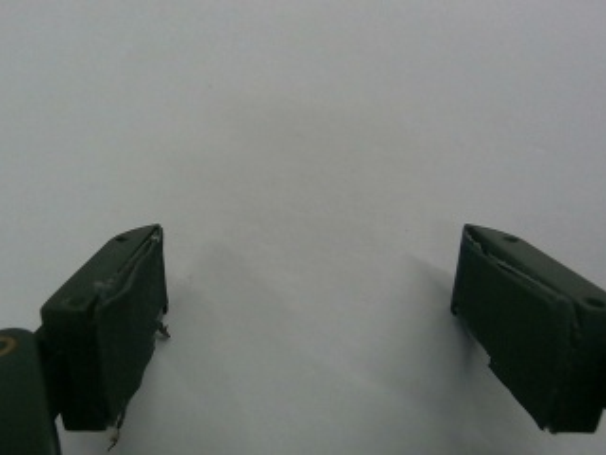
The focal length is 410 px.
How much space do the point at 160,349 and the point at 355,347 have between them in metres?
0.048

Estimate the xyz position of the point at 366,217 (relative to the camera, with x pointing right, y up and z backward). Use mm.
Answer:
(18, 3, -120)

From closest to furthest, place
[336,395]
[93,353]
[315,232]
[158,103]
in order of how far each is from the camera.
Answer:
[93,353] → [336,395] → [315,232] → [158,103]

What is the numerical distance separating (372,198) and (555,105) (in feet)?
0.261

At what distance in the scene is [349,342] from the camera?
0.102 meters

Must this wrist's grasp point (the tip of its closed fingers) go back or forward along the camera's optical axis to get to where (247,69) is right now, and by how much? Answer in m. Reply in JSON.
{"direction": "forward", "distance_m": 0.035}

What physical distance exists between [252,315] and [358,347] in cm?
2.7

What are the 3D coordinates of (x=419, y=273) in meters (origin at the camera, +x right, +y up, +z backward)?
(0.031, -0.012, -0.112)

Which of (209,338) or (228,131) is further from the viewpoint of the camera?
(228,131)

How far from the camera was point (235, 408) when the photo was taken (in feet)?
0.305

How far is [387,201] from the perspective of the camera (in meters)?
0.123

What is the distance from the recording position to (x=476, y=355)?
4.09 inches

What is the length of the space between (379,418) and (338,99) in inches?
3.91

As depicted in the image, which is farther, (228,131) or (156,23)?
(156,23)

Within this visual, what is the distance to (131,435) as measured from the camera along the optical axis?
8.9cm

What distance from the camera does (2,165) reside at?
0.123 metres

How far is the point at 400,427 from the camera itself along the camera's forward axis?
0.308 feet

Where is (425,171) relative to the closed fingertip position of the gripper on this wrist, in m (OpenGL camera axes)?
(0.036, 0.024, -0.016)

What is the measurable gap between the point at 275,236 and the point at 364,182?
3.2 centimetres

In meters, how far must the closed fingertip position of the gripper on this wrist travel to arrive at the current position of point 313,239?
0.004

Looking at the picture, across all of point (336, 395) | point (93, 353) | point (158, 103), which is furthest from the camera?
point (158, 103)

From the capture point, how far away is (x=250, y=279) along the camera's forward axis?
0.108 metres

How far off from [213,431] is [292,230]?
0.178 feet

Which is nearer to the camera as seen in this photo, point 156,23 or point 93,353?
point 93,353

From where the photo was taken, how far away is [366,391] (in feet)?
0.318

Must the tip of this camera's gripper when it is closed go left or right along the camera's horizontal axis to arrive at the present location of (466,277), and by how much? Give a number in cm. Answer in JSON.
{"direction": "right", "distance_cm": 3.3}

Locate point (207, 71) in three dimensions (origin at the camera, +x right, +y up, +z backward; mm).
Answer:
(-35, 56, -146)
